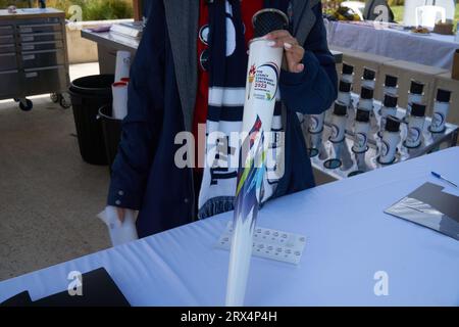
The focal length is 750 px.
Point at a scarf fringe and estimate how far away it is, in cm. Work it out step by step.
Location: (216, 206)
Endpoints: (198, 214), (235, 198)
Apparent size = sqrt((235 - 198)^2 + (214 - 198)^2) = 40 px
Physical size: about 12.6 cm
Depth = focal length * physical size / apparent size = 750 * 12.6 / 40 = 236.2 cm
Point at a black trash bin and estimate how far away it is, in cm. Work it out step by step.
Location: (89, 114)
Endpoints: (91, 76), (91, 164)
Apparent size = 164 - 76 = 88 px
Physical size: about 51.4 cm
Depth = focal length * physical size / apparent size = 750 * 51.4 / 88 = 438.1 cm
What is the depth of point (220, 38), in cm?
228.5
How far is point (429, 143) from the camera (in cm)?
294.6
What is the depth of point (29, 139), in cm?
509.3
